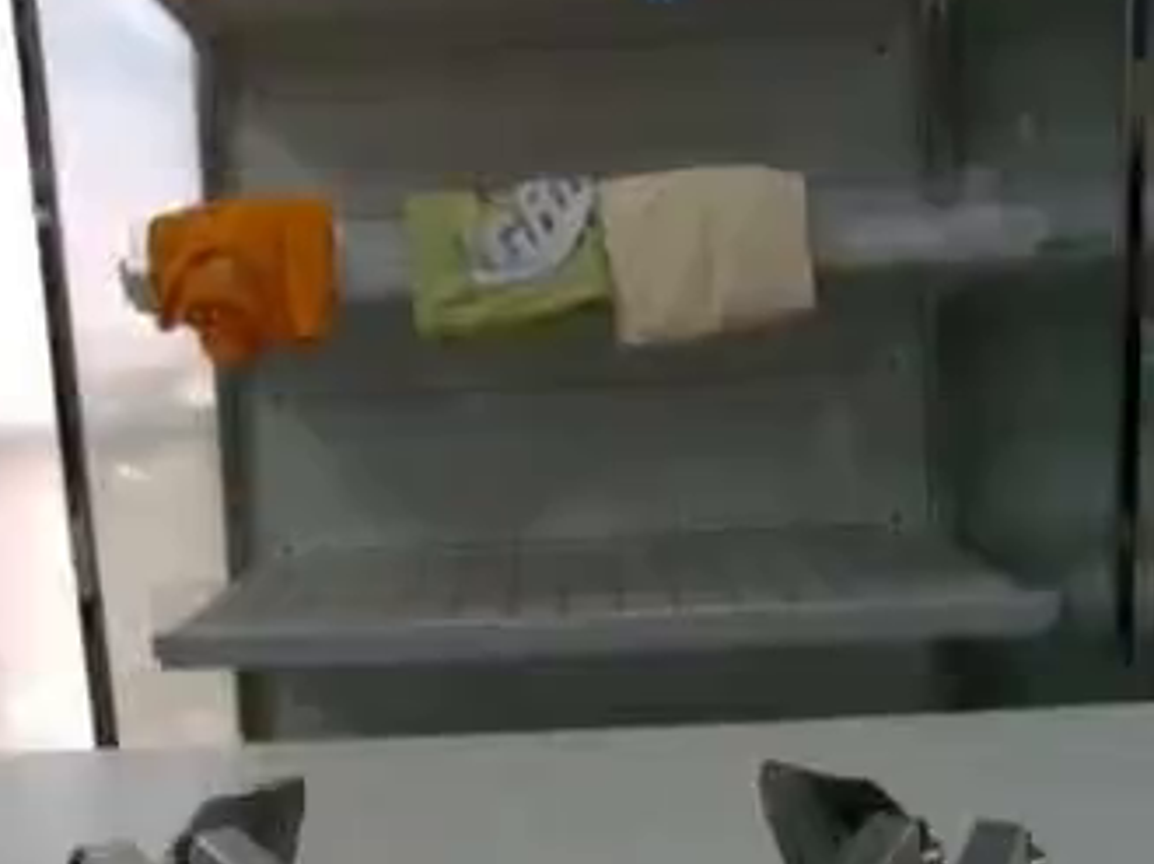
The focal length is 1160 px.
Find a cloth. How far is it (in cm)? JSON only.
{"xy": [704, 229], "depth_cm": 109.6}
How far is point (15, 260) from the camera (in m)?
1.769
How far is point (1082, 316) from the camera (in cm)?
107.0
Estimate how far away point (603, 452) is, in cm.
150.6
